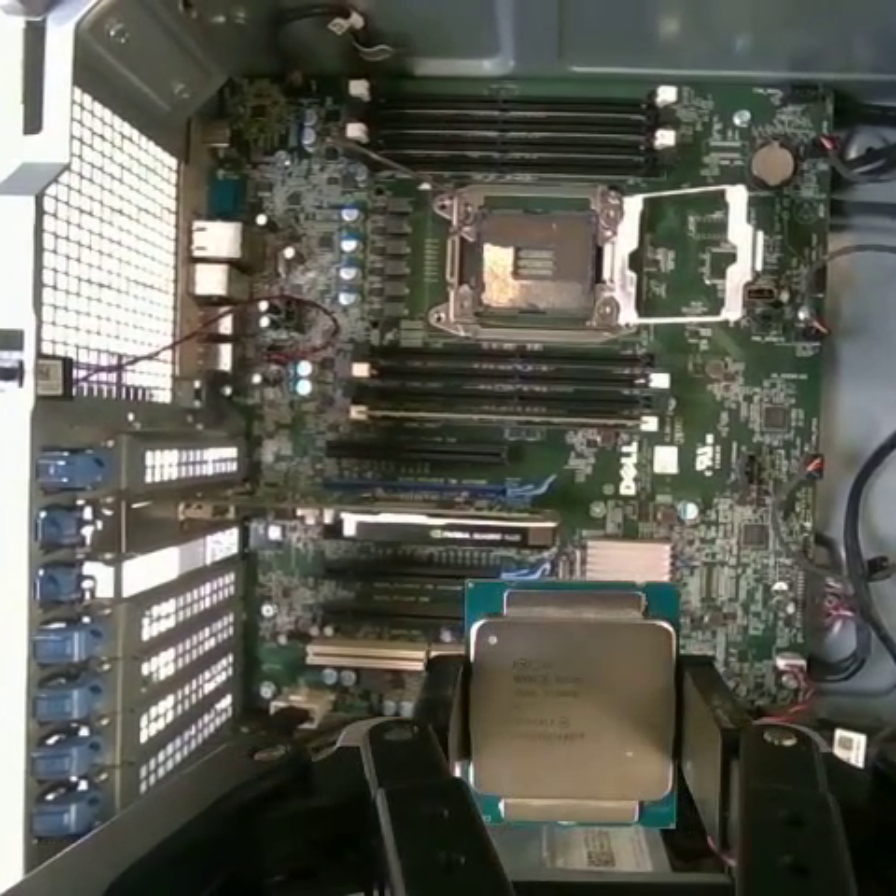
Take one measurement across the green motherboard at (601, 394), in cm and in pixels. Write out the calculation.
Physical size: about 28.9 cm
Opposite edges: (241, 398), (818, 393)
Size in pixels = sqrt((818 - 241)^2 + (398 - 393)^2) = 577 px
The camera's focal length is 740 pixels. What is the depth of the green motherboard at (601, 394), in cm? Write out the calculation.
Distance from the camera = focal length * physical size / size in pixels = 740 * 28.9 / 577 = 37.1 cm
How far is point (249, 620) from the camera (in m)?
0.376
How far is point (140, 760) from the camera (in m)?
0.285
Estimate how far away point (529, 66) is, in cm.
35.4
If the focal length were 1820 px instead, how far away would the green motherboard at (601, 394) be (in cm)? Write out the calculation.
Distance from the camera = focal length * physical size / size in pixels = 1820 * 28.9 / 577 = 91.2 cm
